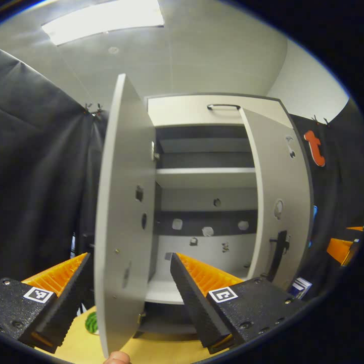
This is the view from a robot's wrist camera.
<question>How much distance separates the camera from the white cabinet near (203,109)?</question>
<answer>The white cabinet near (203,109) sits about 50.0 cm away.</answer>
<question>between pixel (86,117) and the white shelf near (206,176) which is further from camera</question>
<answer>That would be pixel (86,117).</answer>
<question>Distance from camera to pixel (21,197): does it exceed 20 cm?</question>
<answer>yep</answer>
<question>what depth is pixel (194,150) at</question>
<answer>72.5 cm or so.</answer>
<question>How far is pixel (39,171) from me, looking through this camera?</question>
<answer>Roughly 42.8 cm from the viewpoint.</answer>
